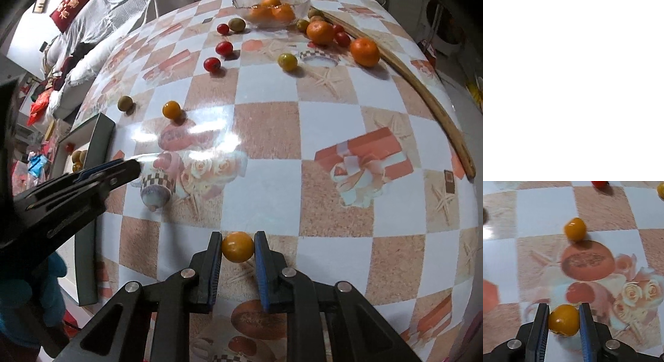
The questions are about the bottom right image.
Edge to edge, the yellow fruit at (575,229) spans 0.021 metres.
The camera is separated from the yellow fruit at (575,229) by 0.171 metres.
